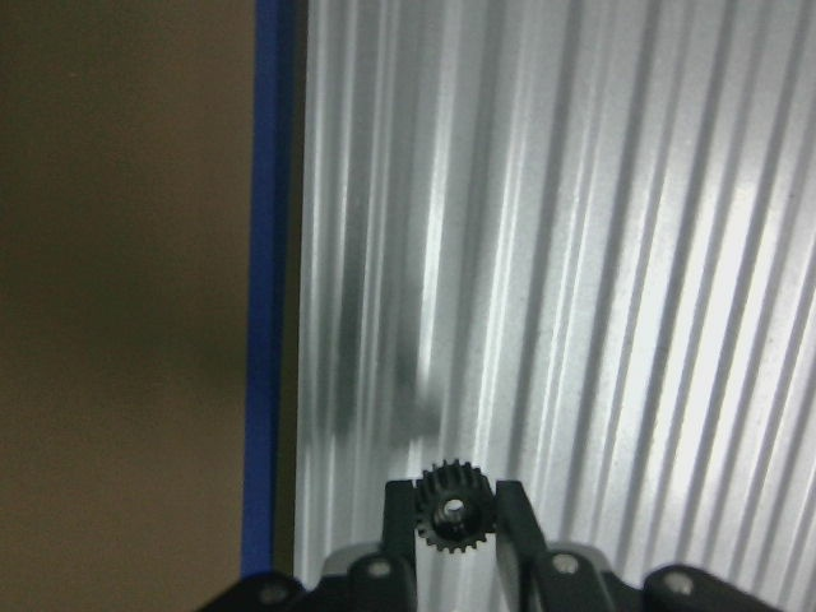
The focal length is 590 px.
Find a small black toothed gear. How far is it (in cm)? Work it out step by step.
Pixel: (454, 496)
Edges: (454, 460), (457, 548)
Apparent size = √((457 - 454)² + (548 - 460)²) = 88 px
Actual size ≈ 2.2 cm
Distance = focal length × actual size / apparent size = 590 × 2.2 / 88 = 14.8 cm
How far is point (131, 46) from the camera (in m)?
0.154
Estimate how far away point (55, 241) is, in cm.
16.7
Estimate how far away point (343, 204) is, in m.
0.169
